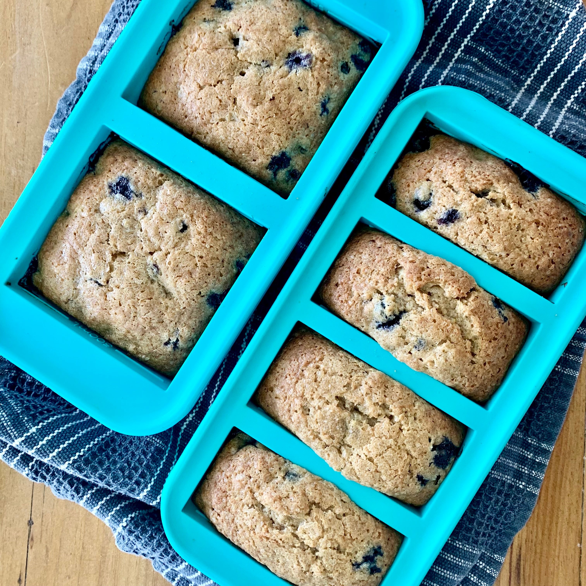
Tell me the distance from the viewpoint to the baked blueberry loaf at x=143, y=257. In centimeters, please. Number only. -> 48
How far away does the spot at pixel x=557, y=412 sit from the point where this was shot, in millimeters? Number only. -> 515
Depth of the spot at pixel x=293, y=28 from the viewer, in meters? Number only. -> 0.48
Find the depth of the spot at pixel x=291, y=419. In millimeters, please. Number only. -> 476
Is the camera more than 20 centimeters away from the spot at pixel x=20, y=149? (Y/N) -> Y.
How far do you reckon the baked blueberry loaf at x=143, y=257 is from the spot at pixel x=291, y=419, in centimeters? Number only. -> 12
